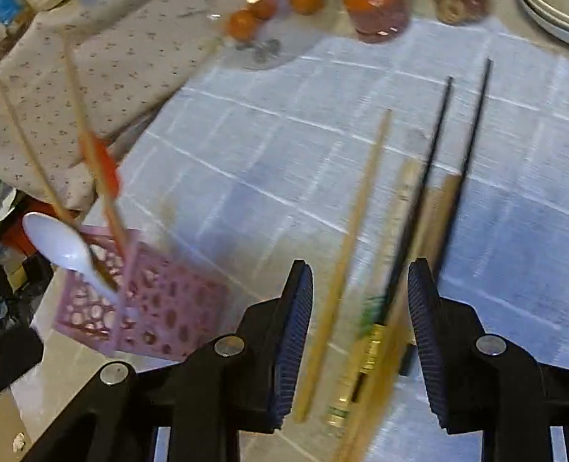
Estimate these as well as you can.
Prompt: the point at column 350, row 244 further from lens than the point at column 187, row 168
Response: No.

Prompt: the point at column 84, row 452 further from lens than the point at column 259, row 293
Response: No.

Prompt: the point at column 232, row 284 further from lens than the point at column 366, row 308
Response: Yes.

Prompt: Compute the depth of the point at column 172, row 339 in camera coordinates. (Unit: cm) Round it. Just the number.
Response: 25

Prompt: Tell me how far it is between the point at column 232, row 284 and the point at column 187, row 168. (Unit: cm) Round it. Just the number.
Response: 14

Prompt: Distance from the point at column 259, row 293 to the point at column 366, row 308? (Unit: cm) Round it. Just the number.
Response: 8

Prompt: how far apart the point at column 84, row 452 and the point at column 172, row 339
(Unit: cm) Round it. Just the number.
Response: 19

